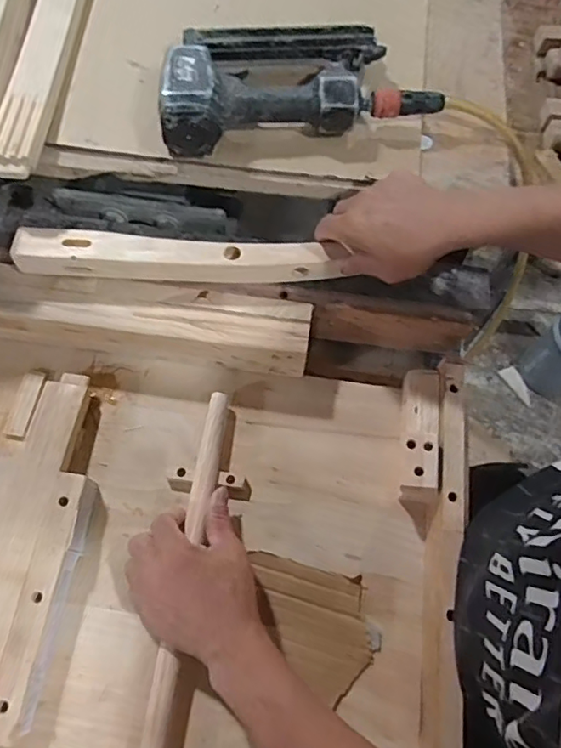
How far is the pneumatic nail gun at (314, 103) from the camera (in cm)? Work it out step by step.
Edge pixels: (161, 138), (442, 94)
Physical span ~ 29.6 cm
Span in the image = sqrt((442 - 161)**2 + (138 - 94)**2) = 284 px
Focal length ~ 550 px
Distance from the camera = focal length * physical span / span in the image = 550 * 29.6 / 284 = 57.3 cm
